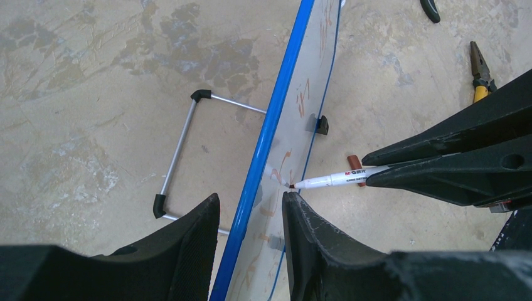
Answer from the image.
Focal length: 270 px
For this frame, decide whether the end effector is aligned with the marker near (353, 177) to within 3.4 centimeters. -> No
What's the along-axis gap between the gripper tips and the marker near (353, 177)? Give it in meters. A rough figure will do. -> 0.04 meters
